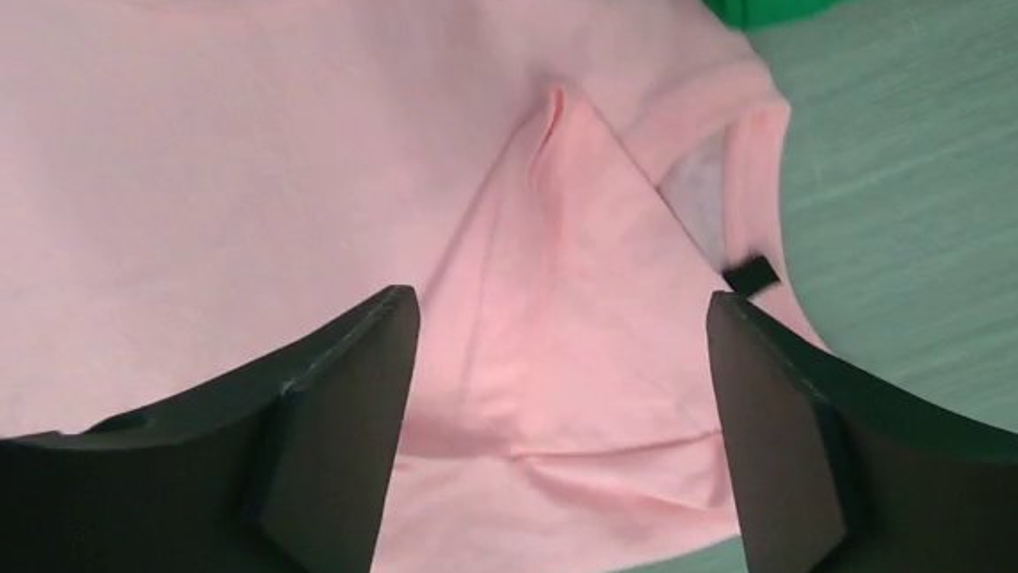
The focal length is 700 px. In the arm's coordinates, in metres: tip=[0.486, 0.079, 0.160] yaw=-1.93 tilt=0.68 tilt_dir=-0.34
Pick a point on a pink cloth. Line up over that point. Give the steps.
Pink cloth: at (351, 43)
Going straight down, the gripper lands at: (566, 199)
Gap right in the image ~ -0.084 m
Gap up in the image ~ 0.060 m
Image right, in the arm's axes = (cos(yaw), sin(yaw)) = (cos(-1.93), sin(-1.93)) = (-0.352, -0.936)
Image up, in the arm's axes = (-sin(yaw), cos(yaw)) = (0.936, -0.352)
Move = gap right * image right + gap up * image up = -0.084 * (-0.352, -0.936) + 0.060 * (0.936, -0.352) = (0.086, 0.058) m
Goal = tip + move = (0.486, 0.079) + (0.086, 0.058) = (0.572, 0.137) m
Distance to move = sqrt(0.086**2 + 0.058**2) = 0.104 m
Lined up to begin with (within 0.02 m)? 0.104 >= 0.02, so no
